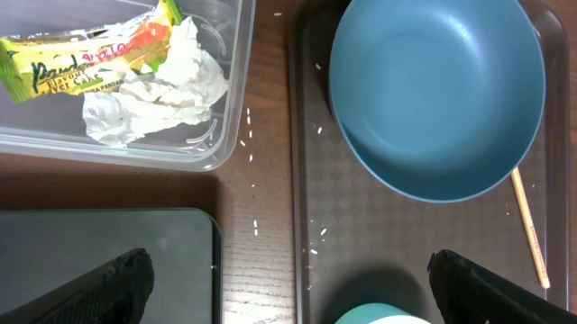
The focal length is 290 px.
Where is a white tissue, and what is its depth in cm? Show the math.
Pixel: (165, 99)
Endpoints: (100, 142), (212, 57)
Span in pixels = √((212 - 100)² + (142 - 57)²) = 141 px
True span ≈ 9.9 cm
Distance from the camera = focal length × true span / span in pixels = 290 × 9.9 / 141 = 20.4 cm
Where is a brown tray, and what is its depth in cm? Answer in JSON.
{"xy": [361, 262], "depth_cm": 28.1}
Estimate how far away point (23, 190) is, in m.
0.229
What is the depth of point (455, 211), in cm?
29.9
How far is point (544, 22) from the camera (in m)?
0.310
